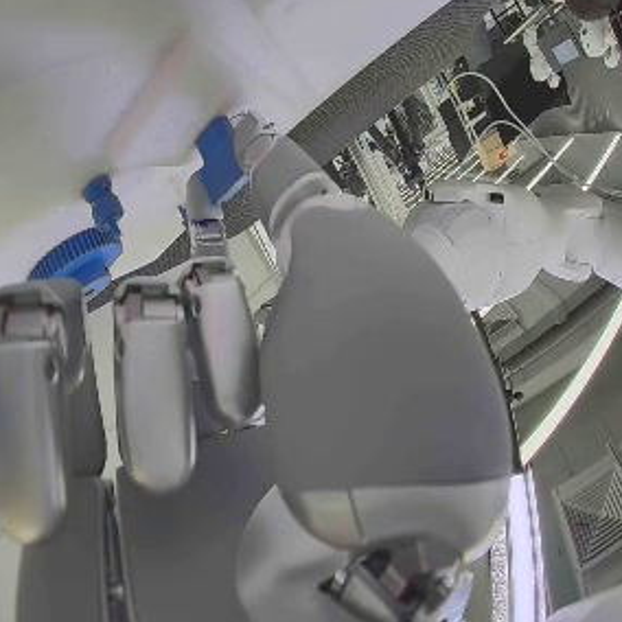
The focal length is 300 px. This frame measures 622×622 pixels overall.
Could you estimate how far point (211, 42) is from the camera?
76mm

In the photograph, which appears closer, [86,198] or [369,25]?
[86,198]

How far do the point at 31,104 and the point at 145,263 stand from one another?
273 millimetres

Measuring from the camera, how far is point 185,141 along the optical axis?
12.2cm

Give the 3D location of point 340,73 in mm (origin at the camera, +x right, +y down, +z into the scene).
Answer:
(24, -128, 174)

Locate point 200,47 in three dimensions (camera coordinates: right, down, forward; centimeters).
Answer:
(-3.5, -6.8, 7.5)

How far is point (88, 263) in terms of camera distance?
13.4cm

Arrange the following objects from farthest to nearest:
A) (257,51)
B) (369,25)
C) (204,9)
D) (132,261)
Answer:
(132,261) → (369,25) → (257,51) → (204,9)

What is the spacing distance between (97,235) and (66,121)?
8.5 centimetres

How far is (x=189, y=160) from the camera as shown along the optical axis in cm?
14.4

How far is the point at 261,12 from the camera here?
7.8 cm

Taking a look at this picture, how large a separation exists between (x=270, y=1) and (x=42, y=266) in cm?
14.9

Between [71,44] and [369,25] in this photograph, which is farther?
[369,25]

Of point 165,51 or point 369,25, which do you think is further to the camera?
point 369,25

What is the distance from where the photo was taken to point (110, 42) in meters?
0.05

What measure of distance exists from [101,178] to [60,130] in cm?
4.1

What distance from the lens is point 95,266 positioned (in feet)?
0.45

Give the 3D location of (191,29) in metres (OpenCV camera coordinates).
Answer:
(-0.034, -0.067, 0.066)

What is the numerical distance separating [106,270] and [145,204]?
41mm

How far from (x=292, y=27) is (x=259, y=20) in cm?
2.0

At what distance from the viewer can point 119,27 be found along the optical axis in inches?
1.91

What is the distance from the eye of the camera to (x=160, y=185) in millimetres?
151

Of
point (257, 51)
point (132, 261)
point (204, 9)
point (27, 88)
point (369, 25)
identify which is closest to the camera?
point (27, 88)
